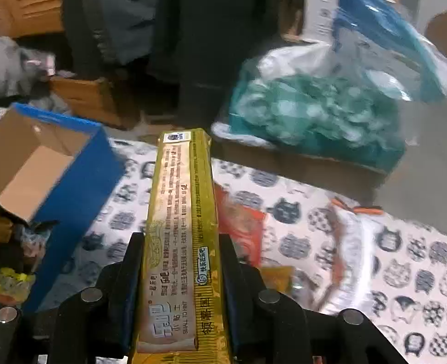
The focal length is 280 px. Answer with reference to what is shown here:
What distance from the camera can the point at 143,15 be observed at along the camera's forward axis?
21.55 inches

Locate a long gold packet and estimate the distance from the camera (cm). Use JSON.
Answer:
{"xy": [184, 242], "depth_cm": 10.4}

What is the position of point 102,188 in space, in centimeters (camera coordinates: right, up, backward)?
(-17.3, -1.0, -38.0)

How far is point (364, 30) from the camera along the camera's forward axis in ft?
1.122

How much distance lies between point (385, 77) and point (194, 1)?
0.323m

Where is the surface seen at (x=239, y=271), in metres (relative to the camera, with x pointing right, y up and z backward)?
(0.006, -0.031, -0.097)

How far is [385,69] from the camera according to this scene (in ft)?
1.170

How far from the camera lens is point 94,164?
346 millimetres

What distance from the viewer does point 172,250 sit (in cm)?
10.2

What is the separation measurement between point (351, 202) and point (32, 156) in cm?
56.4

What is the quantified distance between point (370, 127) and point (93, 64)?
658 mm

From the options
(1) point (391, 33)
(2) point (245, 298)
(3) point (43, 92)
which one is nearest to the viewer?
(2) point (245, 298)

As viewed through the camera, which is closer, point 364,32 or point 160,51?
point 364,32

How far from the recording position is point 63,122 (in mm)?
359

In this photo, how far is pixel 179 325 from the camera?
3.10 inches

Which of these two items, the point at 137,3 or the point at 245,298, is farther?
the point at 137,3

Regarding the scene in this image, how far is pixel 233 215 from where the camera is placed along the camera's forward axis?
29.5 cm

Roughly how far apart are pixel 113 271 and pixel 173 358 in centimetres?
3.8
